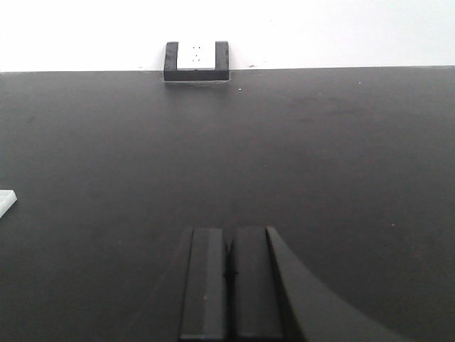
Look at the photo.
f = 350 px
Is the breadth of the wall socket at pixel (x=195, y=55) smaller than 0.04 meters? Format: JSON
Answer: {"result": false}
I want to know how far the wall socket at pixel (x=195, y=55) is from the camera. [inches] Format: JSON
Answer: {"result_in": 31.3}
